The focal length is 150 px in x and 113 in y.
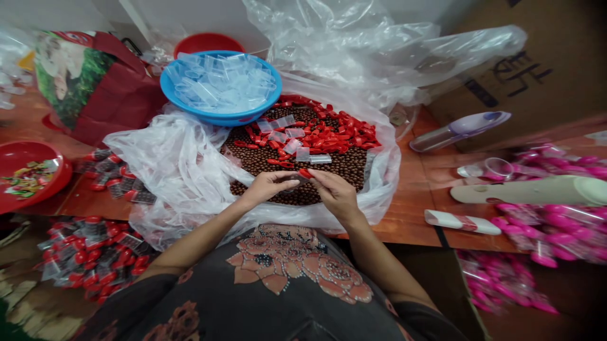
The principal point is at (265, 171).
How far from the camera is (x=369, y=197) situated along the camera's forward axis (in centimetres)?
36.0

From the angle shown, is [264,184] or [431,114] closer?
[264,184]

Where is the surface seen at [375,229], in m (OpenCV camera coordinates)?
(0.290, 0.205, 0.393)

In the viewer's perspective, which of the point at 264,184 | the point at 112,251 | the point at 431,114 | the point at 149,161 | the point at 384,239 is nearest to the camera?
the point at 264,184

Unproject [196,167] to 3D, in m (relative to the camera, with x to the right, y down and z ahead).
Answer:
(-0.163, -0.009, 0.353)

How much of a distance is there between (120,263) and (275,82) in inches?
32.25

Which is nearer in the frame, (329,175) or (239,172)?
(329,175)

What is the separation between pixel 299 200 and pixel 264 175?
0.532ft

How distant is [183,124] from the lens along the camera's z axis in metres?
0.400

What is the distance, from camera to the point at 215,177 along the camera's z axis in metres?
0.352

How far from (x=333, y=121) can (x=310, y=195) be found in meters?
0.326

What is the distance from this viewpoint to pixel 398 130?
50.8 centimetres

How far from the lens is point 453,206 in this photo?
43.1 centimetres

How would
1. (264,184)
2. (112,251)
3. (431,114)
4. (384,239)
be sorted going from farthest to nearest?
(431,114) → (112,251) → (384,239) → (264,184)

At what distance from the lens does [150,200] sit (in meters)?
0.405

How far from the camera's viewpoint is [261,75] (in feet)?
1.421

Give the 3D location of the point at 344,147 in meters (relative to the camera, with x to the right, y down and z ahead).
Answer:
(0.209, -0.079, 0.392)

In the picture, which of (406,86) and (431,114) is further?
(431,114)

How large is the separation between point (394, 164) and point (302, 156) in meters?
0.230

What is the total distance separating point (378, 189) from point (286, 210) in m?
0.245

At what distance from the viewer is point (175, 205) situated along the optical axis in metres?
0.335

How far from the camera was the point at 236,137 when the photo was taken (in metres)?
0.479

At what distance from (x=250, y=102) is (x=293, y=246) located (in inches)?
18.09
